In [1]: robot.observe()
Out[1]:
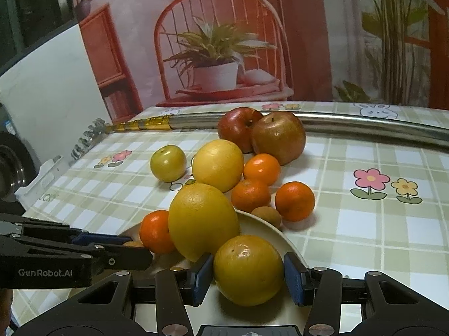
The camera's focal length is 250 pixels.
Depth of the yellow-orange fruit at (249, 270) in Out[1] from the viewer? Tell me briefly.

12.6cm or so.

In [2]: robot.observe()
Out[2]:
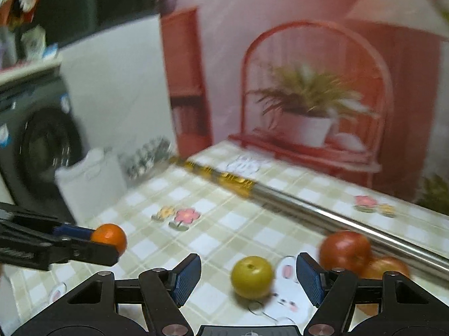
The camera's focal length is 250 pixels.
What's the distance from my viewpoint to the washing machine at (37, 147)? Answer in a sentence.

That's 95.2cm.

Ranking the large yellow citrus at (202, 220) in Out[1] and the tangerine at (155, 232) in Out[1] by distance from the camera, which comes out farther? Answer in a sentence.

The tangerine lies farther out.

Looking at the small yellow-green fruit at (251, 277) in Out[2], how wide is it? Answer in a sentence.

I'd say 4.6cm.

